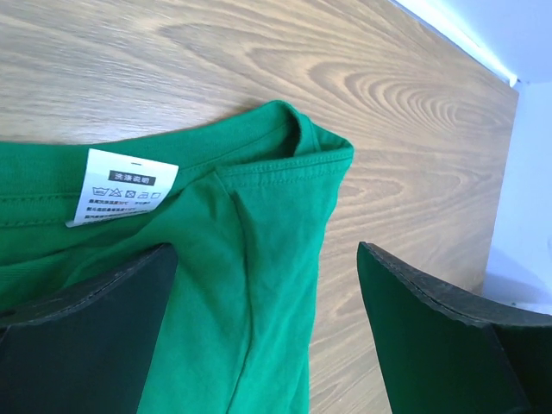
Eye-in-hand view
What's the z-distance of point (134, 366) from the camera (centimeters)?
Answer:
10.8
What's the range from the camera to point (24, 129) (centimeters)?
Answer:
10.9
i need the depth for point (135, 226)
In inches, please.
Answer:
5.4
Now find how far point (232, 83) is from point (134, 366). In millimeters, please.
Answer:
126
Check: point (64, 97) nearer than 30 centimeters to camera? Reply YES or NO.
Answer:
YES.
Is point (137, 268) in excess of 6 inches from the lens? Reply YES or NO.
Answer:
NO.
